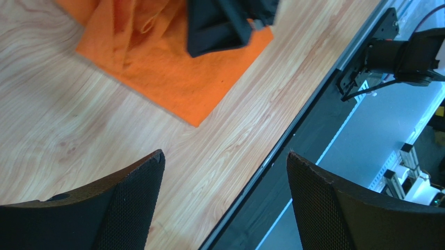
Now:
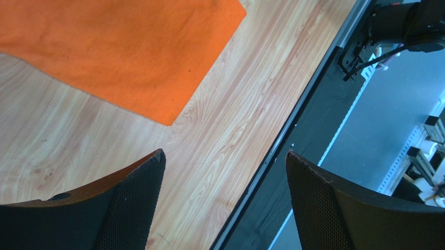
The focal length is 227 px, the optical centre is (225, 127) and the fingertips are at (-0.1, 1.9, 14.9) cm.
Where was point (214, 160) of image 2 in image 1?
[220, 157]
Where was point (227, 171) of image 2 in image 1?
[229, 170]
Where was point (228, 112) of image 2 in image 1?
[239, 113]
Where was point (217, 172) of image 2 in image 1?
[220, 169]
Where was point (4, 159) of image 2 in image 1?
[36, 127]
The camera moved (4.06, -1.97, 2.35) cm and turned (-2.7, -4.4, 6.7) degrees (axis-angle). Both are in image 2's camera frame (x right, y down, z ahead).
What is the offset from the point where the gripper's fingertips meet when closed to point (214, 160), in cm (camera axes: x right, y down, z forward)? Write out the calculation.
In image 1: (220, 157)
Lens distortion: small
Corrected for the turn = (220, 157) rotated by (2.7, 4.4, -6.7) degrees = (240, 146)
Disparity in x = 240 − 214 = 26 px
Pixels from centre = 240 − 225 = 15 px
Depth = (focal length × move right − pixels from centre × move ahead) / disparity = (227 × 4.06 − 15 × 2.35) / 26 = (921.62 − 35.25) / 26 = 886.37 / 26 = 34.1 cm
Right of the camera = (x − centre x) × depth / focal length = (214 − 225) × 34.1 / 227 = -1.7 cm
Down from the camera = (y − centre y) × depth / focal length = (160 − 127) × 34.1 / 227 = 5.0 cm
From the fingertips = (right, down, depth) − fingertips = (-1.7, 5.0, 34.1) − (-0.1, 1.9, 14.9) = (-1.6, 3.1, 19.2) cm
Would closing now pinch that exact spot? no
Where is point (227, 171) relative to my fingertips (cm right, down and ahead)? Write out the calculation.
In image 1: (229, 170)
Lens distortion: small
Corrected for the turn = (229, 170) rotated by (2.7, 4.4, -6.7) degrees = (251, 157)
Disparity in x = 251 − 227 = 24 px
Pixels from centre = 251 − 225 = 26 px
Depth = (focal length × move right − pixels from centre × move ahead) / disparity = (227 × 4.06 − 26 × 2.35) / 24 = (921.62 − 61.1) / 24 = 860.52 / 24 = 35.9 cm
Right of the camera = (x − centre x) × depth / focal length = (227 − 225) × 35.9 / 227 = 0.3 cm
Down from the camera = (y − centre y) × depth / focal length = (171 − 127) × 35.9 / 227 = 7.0 cm
From the fingertips = (right, down, depth) − fingertips = (0.3, 7.0, 35.9) − (-0.1, 1.9, 14.9) = (0.4, 5.1, 21.0) cm
Would closing now pinch that exact spot? no
